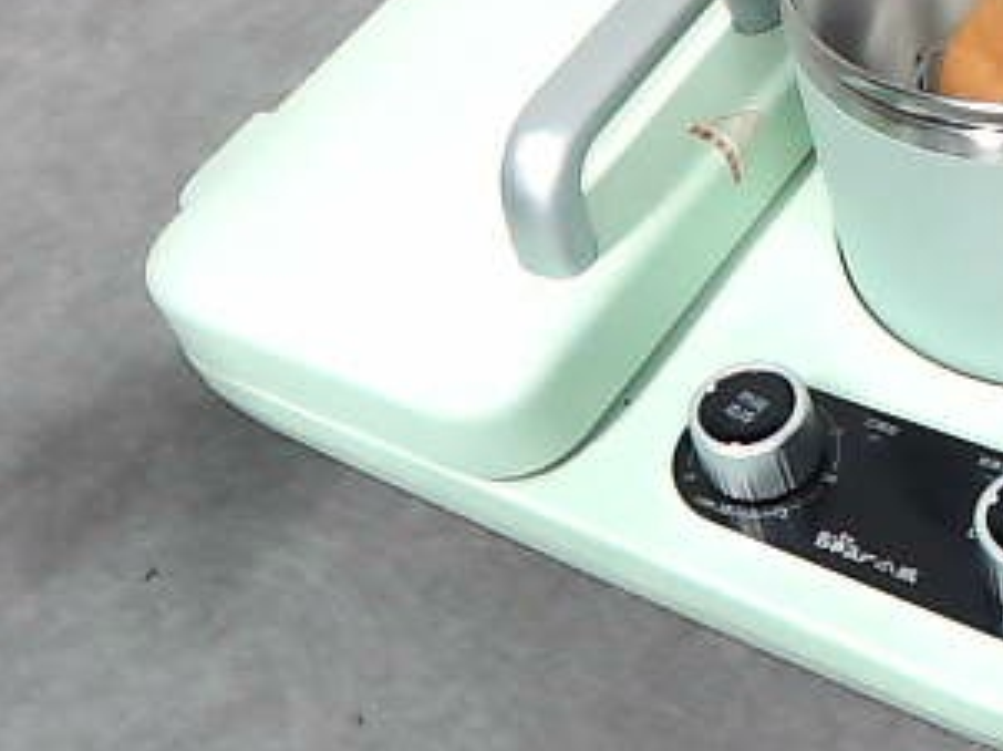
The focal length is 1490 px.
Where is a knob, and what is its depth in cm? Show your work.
Location: (755, 417)
Endpoints: (727, 374), (785, 490)
Size in the image = √((785 - 727)² + (490 - 374)²) = 130 px
Physical size ≈ 3.5 cm
Depth = focal length · physical size / size in the image = 1490 · 3.5 / 130 = 40.1 cm
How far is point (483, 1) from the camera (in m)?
0.500
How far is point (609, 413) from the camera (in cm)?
42.7
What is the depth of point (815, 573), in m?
0.381
